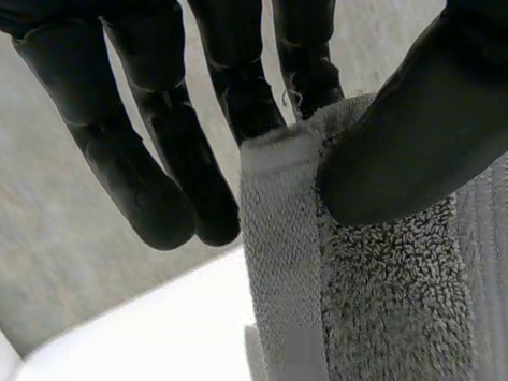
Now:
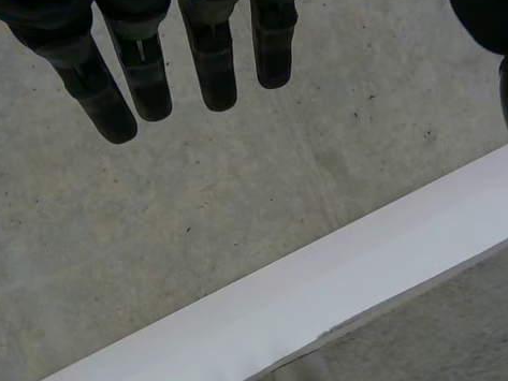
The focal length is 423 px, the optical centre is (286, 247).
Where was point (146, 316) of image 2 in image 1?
[169, 271]
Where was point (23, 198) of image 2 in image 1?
[58, 162]
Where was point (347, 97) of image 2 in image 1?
[352, 74]
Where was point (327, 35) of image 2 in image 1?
[336, 16]
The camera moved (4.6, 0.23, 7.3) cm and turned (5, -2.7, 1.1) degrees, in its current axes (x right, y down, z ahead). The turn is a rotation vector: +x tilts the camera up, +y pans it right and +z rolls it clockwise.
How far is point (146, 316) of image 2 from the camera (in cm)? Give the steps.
In image 1: (169, 271)
Lens distortion: small
Corrected for the turn = (169, 271) rotated by (-5, 2.7, -1.1) degrees = (190, 310)
Parallax in x = 190 − 146 = 44 px
Pixels from centre = 190 − 286 = -96 px
Depth = (focal length × move right − pixels from centre × move ahead) / parallax = (423 × 4.6 − (-96) × 7.3) / 44 = (1945.8 − (-700.8)) / 44 = 2646.6 / 44 = 60.1 cm
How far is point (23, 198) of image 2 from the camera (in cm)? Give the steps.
In image 1: (58, 162)
Lens distortion: small
Corrected for the turn = (58, 162) rotated by (-5, 2.7, -1.1) degrees = (85, 205)
Parallax in x = 85 − 23 = 62 px
Pixels from centre = 85 − 286 = -201 px
Depth = (focal length × move right − pixels from centre × move ahead) / parallax = (423 × 4.6 − (-201) × 7.3) / 62 = (1945.8 − (-1467.3)) / 62 = 3413.1 / 62 = 55.0 cm
